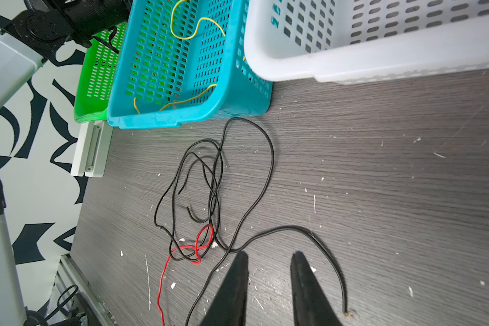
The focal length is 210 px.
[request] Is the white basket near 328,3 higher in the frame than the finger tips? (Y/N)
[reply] Y
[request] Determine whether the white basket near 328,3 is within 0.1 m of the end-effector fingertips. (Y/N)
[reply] N
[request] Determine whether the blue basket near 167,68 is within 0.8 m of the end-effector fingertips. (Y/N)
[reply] Y
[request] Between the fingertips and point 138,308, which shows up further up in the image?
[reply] the fingertips
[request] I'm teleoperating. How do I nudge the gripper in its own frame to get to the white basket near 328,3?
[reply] right 0.055 m, up 0.112 m, forward 0.188 m
